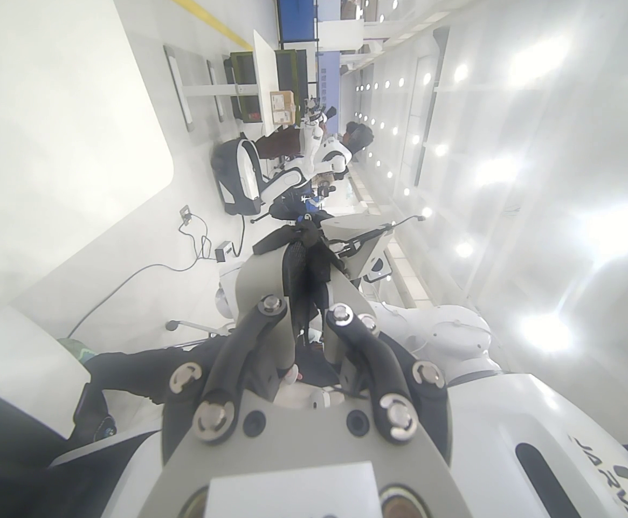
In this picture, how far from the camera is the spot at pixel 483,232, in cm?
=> 384.5 cm
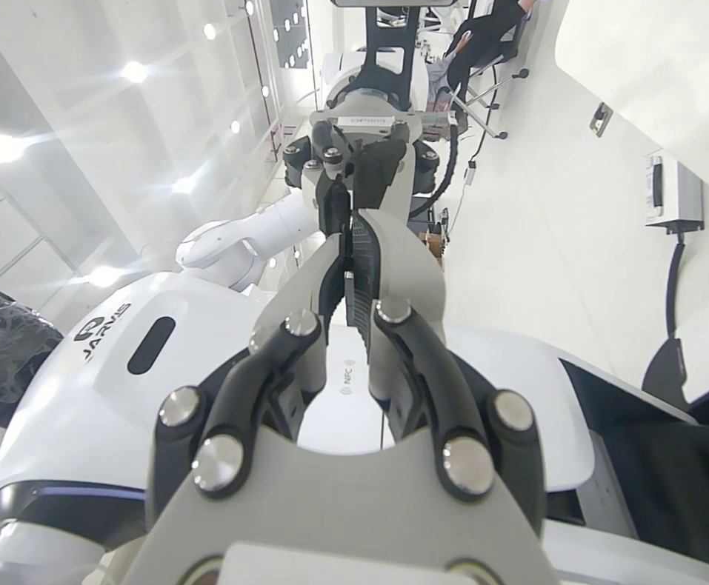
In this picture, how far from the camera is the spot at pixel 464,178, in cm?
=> 375.8 cm
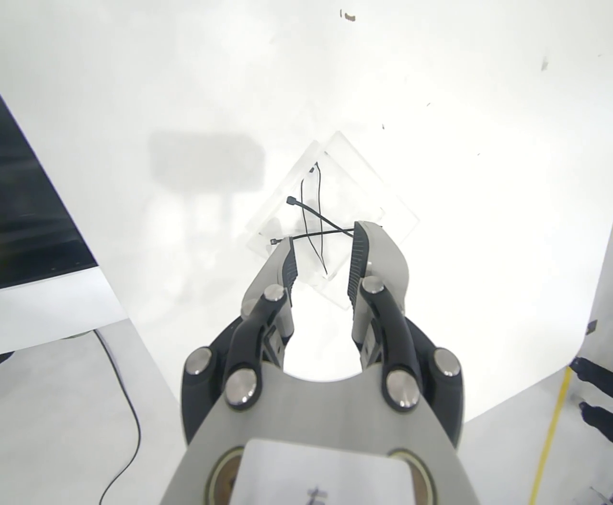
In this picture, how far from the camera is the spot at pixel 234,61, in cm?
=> 14.2 cm
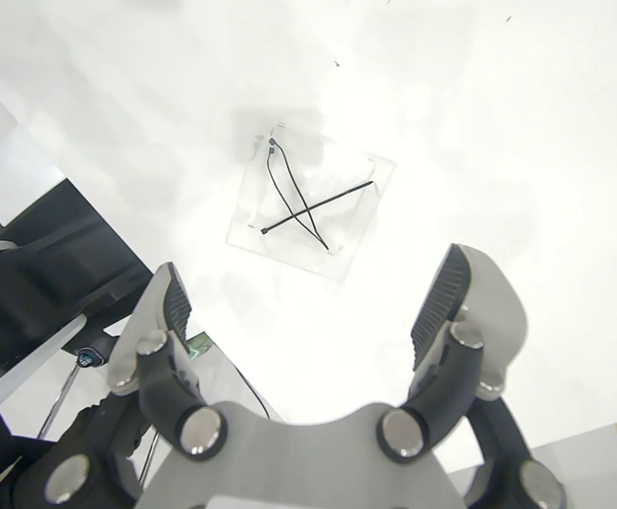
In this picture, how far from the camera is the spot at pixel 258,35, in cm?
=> 17.5 cm
